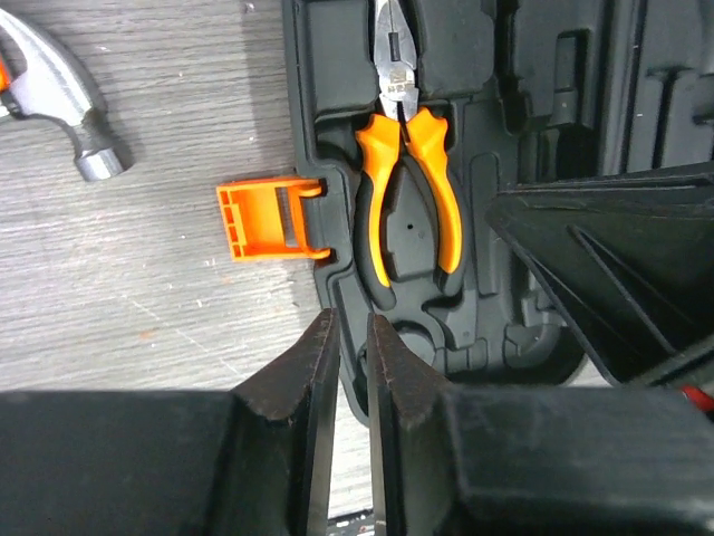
Q1. Moving the hammer near x=56, y=89 away from the photo's centre by pulling: which side is the puller on, right or left?
A1. left

Q2. With only leftward moves allowed in the camera's view, which of the pliers near x=425, y=131 or the hammer near x=56, y=89 should be moved to close the gap between them?
A2. the pliers

Q3. If an object at the centre and the black case near x=551, y=89 were listed from right to left, would the black case near x=551, y=89 be listed before or after the centre object?
A3. before

